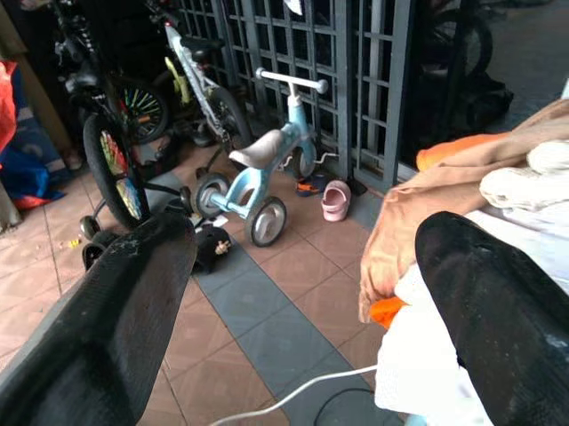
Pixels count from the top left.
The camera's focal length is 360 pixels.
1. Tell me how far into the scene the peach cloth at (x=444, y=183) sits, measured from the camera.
~29.1 cm.
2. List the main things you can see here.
Bikes, a small ride-on, footwear, cloth, a metal grille, floor tiles, a white cable, gripper fingers
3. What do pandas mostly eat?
Bamboo
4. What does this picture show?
Two dark gripper fingers reach over a tiled floor, with bikes and a small ride-on by a metal grille and a pile of cloth on the right.
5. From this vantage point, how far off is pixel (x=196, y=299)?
~106.3 cm.
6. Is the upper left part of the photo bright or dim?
Fairly dim
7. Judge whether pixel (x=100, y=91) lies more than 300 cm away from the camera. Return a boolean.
False
